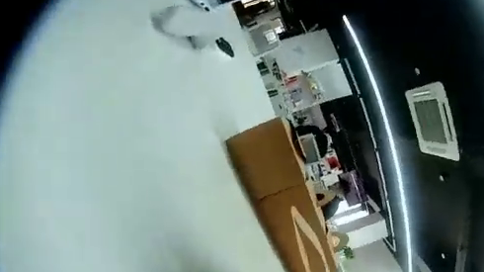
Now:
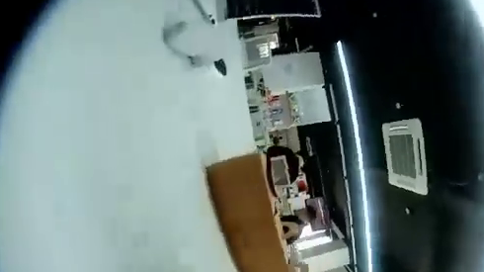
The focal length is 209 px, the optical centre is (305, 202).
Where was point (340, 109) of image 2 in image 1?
[359, 81]
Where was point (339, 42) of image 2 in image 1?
[344, 16]
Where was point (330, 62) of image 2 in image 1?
[340, 38]
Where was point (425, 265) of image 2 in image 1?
[462, 234]
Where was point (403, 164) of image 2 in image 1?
[432, 131]
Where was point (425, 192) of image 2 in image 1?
[457, 158]
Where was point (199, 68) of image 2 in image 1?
[202, 50]
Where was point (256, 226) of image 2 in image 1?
[287, 195]
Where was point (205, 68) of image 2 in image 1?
[209, 49]
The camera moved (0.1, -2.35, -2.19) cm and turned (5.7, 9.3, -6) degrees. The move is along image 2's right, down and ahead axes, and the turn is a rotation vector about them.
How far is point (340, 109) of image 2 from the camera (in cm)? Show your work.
Match in image 1: (359, 81)
Lens distortion: too large to triangulate
Depth ≈ 436.9 cm
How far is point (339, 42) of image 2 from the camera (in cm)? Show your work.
Match in image 1: (344, 16)
Lens distortion: too large to triangulate
Depth ≈ 313.4 cm
